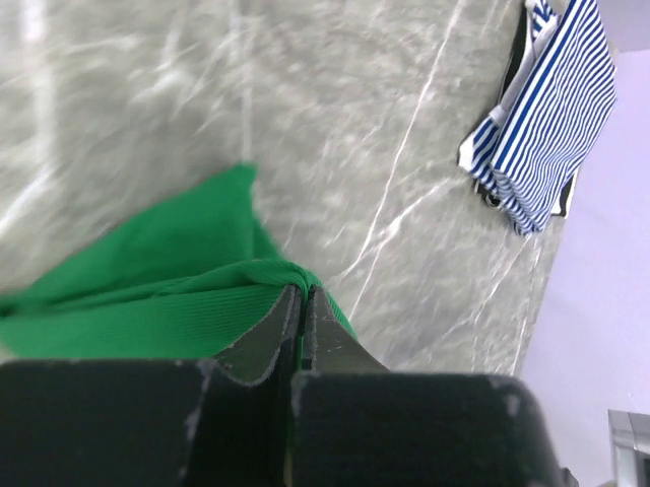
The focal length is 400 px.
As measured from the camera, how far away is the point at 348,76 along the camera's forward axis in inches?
11.49

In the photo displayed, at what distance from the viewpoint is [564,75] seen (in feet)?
1.22

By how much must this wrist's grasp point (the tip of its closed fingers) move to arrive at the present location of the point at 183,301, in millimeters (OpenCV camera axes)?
(-63, 10, 45)

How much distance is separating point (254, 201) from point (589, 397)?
1.926ft

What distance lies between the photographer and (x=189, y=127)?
0.769 ft

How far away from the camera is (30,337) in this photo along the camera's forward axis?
0.20 m

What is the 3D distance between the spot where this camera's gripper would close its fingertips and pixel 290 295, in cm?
2.2

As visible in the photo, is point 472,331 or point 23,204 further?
point 472,331

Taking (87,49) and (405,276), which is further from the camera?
(405,276)

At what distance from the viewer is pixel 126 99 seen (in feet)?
0.69

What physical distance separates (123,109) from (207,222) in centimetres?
7.8

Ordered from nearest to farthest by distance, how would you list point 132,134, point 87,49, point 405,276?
point 87,49 < point 132,134 < point 405,276

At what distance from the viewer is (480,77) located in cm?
38.2

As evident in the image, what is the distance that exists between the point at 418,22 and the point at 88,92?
251mm

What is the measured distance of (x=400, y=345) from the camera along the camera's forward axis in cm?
41.8

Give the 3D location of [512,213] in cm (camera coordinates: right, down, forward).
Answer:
(20.4, -3.5, 42.7)

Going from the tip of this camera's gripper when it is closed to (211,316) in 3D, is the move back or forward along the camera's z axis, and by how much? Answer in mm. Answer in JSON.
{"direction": "forward", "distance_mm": 38}

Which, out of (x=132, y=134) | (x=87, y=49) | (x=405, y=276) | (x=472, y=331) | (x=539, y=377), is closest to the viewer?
(x=87, y=49)

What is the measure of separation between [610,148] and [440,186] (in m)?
0.36

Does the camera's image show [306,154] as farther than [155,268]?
Yes

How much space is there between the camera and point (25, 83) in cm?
18.5

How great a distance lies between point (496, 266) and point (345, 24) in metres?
0.35

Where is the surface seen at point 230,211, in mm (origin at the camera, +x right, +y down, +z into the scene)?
(-60, -22, 255)

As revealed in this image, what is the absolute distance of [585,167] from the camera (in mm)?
589

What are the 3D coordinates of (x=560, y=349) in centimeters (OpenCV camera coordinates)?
(36.4, 15.9, 60.6)

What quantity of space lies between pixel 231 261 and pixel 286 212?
5.8 cm

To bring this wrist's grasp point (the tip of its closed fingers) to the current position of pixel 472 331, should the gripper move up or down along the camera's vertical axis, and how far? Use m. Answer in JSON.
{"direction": "down", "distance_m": 0.090}
